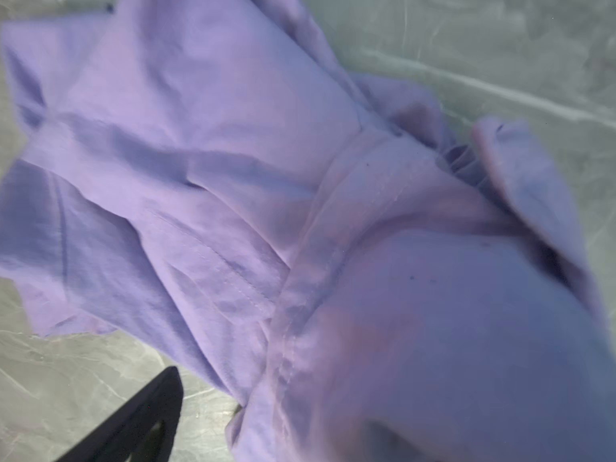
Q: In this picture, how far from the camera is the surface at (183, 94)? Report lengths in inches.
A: Roughly 5.5 in.
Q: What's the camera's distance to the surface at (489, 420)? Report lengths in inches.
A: Maybe 2.7 in.
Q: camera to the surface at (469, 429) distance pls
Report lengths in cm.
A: 6.9 cm or so.
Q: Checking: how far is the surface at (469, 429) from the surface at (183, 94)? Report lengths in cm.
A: The distance is about 17.1 cm.
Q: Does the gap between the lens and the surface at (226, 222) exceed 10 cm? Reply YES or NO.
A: YES
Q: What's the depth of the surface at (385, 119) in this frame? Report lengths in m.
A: 0.145 m or so.
